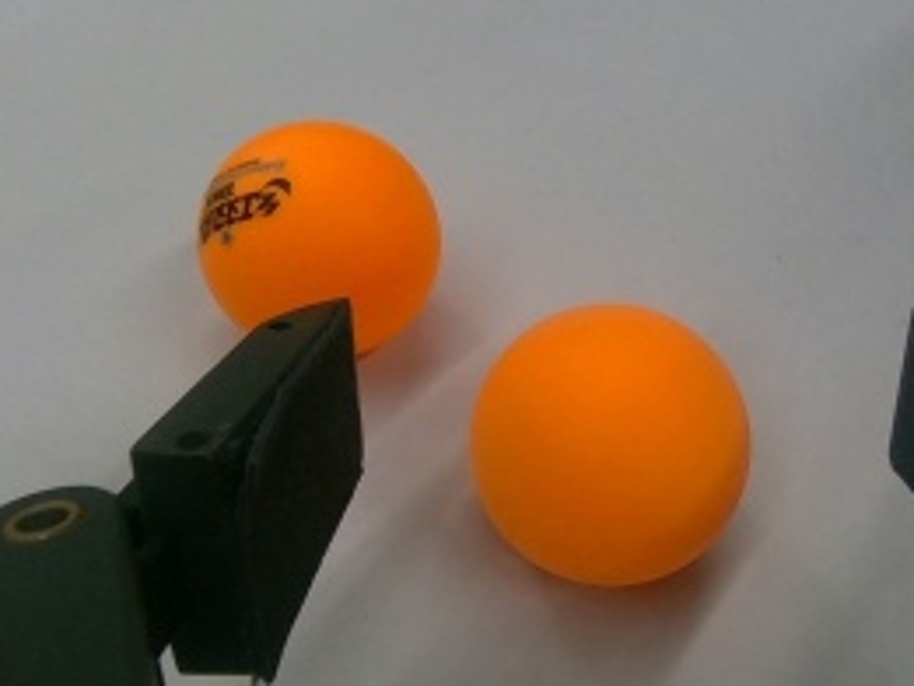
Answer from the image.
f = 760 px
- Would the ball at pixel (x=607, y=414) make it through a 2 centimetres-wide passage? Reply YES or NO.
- NO
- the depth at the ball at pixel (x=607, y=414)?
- approx. 0.095 metres
